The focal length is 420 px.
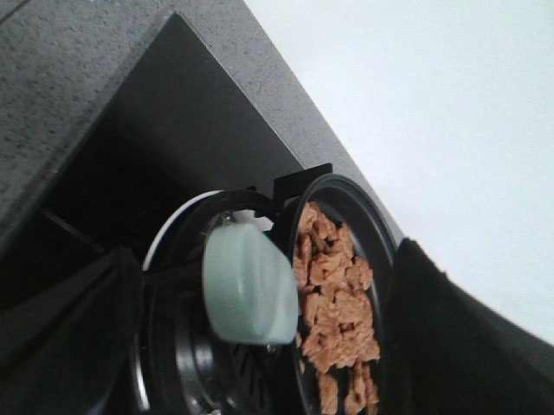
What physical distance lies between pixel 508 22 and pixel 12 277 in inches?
15.86

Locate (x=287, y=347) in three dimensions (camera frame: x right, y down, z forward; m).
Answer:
(0.004, 0.064, 0.172)

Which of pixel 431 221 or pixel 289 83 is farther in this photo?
pixel 431 221

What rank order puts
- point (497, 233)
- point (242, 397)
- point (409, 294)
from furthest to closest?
1. point (497, 233)
2. point (242, 397)
3. point (409, 294)

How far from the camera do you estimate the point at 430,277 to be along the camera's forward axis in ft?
0.298

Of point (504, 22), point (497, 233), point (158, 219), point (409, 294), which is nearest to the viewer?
point (409, 294)

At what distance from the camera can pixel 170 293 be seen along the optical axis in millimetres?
216

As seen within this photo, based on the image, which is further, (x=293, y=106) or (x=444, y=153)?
(x=444, y=153)

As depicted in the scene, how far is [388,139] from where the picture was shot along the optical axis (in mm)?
491

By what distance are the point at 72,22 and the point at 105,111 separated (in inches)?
2.05

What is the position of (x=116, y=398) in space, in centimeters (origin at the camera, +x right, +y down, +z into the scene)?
(-7.4, 9.6, 19.6)

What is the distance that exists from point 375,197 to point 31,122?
0.436m

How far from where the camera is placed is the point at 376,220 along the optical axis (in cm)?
29.9

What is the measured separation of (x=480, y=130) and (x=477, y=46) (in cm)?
10.1

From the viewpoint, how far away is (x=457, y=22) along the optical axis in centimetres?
37.5

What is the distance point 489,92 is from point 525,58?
0.044 m

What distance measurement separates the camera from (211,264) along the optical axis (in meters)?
0.106

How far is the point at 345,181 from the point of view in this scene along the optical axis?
0.878 feet

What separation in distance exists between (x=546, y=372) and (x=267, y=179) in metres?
0.295

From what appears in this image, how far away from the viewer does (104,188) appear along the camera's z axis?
0.728 feet

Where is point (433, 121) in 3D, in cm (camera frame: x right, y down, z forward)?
(16.8, -7.2, 46.0)

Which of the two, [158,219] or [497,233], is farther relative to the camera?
[497,233]

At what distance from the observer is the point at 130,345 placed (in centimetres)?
10.0
